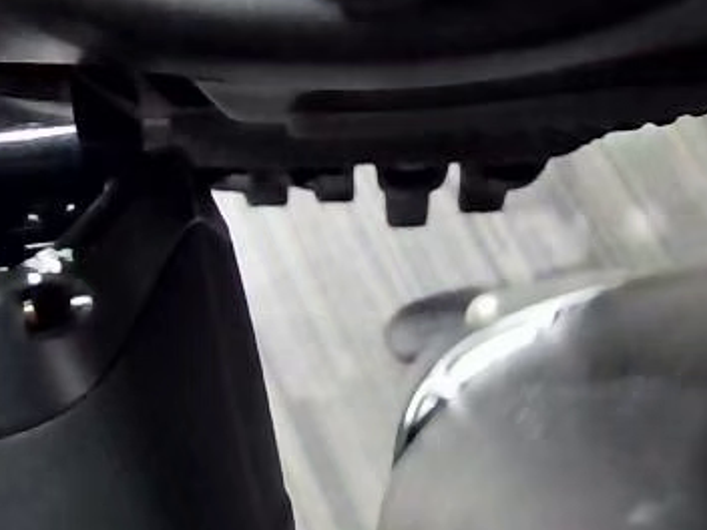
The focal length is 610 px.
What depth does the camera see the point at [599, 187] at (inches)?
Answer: The camera is 23.2 inches from the point at [599, 187].
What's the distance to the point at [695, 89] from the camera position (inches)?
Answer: The camera is 2.8 inches from the point at [695, 89].
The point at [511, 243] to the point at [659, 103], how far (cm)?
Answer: They're about 55.1 centimetres apart.
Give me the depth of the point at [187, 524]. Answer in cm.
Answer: It's about 6.2 centimetres away.
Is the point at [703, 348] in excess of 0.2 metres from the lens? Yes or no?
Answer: No
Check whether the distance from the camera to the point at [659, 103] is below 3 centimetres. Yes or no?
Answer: No
